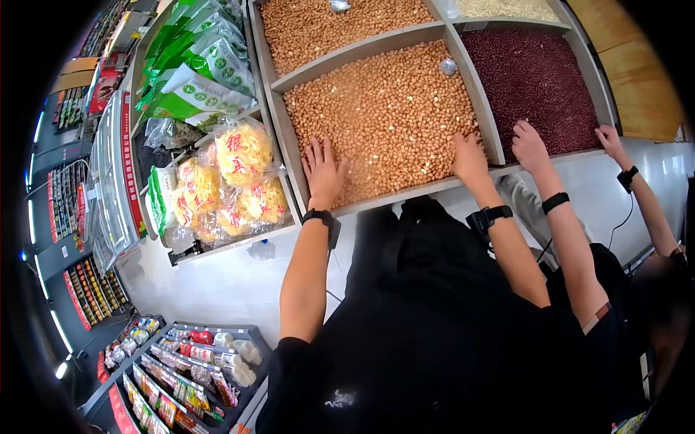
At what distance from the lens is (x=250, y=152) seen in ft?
1.380

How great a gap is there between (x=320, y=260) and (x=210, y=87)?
1.512 ft

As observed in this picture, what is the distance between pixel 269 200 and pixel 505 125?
667 millimetres

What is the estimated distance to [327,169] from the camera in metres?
0.527

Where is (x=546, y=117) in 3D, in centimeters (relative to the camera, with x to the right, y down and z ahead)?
(54.0, -32.4, 43.1)

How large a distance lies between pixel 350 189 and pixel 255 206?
0.262 m

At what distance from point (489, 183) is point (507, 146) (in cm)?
22.4

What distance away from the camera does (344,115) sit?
1.754 ft

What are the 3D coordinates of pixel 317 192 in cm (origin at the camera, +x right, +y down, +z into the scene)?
(-10.6, -7.9, 49.5)

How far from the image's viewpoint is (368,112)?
523 mm

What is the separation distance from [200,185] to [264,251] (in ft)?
1.863

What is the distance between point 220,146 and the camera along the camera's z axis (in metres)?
0.401

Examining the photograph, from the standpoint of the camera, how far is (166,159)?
0.716 metres

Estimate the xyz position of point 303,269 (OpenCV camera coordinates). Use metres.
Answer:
(-0.095, 0.067, 0.341)

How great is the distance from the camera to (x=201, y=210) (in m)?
0.497

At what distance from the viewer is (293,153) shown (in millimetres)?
534

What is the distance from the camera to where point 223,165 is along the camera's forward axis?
0.422m
